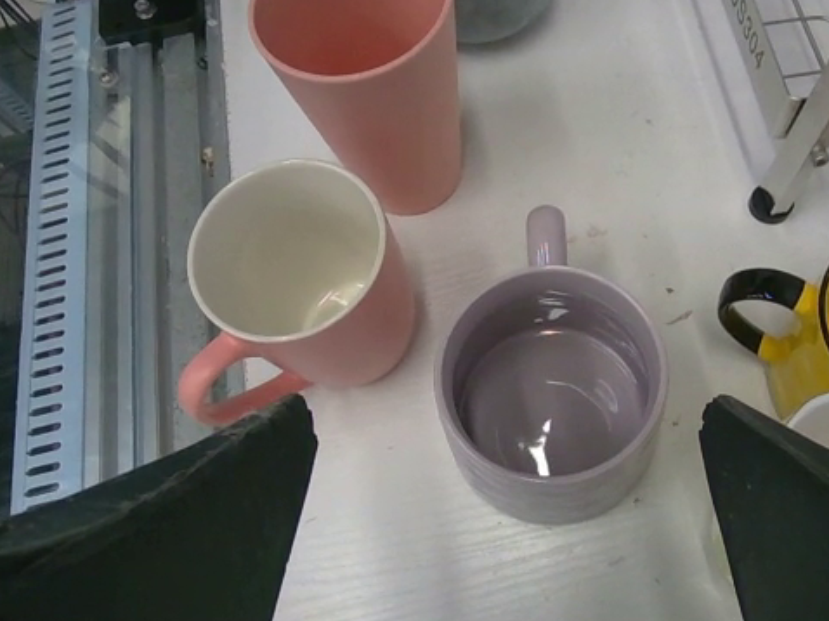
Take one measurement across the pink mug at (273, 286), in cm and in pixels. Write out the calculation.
Actual span ≈ 8.0 cm
Edges: (200, 307), (399, 251)
Span in the image = sqrt((399 - 200)^2 + (307 - 251)^2) = 207 px
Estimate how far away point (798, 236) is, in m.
0.37
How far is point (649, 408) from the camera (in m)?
0.26
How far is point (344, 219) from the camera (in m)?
0.31
